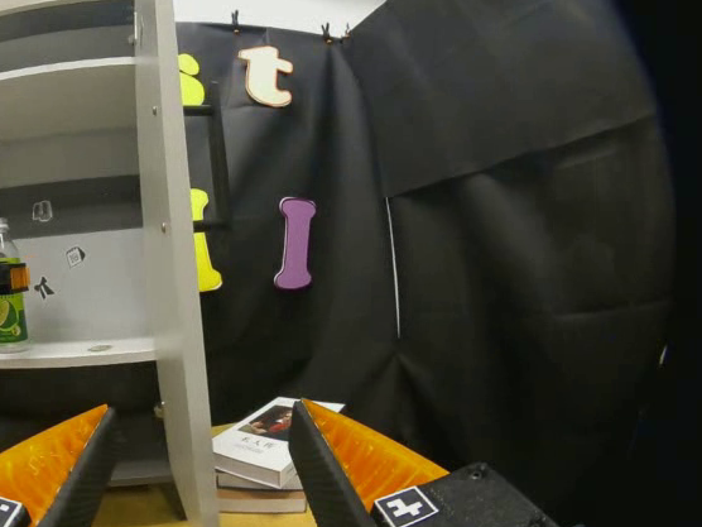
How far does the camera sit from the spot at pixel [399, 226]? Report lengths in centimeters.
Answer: About 115.5cm.
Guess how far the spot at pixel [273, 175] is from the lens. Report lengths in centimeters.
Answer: 100.7cm, roughly.
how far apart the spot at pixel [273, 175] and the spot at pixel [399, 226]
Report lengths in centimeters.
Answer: I'd say 41.4cm.
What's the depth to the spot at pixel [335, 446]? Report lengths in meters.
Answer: I'd say 0.119m.
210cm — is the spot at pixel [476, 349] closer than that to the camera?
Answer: Yes
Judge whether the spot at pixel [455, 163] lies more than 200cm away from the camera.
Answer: No
